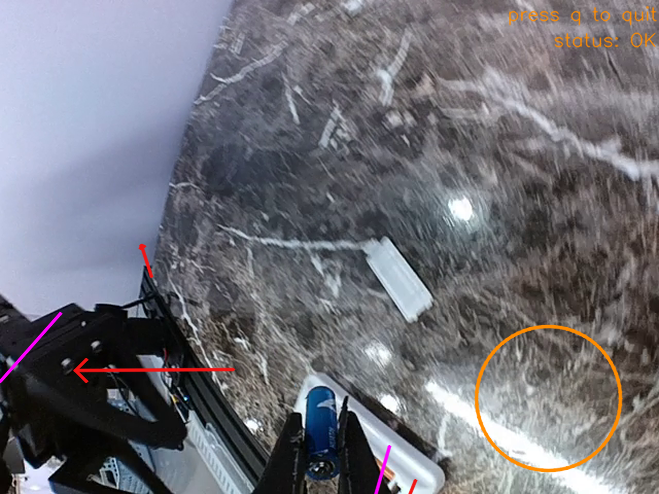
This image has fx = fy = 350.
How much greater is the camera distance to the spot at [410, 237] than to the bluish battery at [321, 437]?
Close to 13.5cm.
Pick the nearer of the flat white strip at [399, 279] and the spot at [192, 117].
That would be the flat white strip at [399, 279].
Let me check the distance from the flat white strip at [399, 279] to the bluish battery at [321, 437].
approx 14.9cm
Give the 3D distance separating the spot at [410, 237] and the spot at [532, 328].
Around 10.0cm, point to point.
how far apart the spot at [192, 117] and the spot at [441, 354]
About 58.5cm, straight-line.
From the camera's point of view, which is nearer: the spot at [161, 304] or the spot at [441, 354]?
The spot at [441, 354], I think.
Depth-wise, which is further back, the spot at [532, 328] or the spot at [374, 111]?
My answer is the spot at [374, 111].
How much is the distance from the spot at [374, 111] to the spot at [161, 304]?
My estimate is 49.6cm.
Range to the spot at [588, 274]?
It's roughly 14.2cm from the lens.
